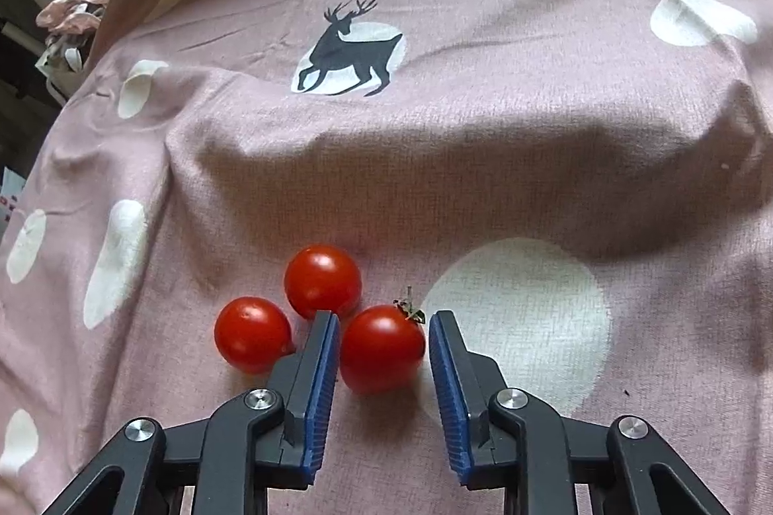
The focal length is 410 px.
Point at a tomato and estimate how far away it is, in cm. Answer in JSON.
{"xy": [321, 279], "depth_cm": 13.5}
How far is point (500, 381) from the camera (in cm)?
8.7
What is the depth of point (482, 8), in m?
0.201
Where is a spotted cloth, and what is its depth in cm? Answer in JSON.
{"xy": [570, 49], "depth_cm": 16.6}
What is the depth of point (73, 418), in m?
0.131
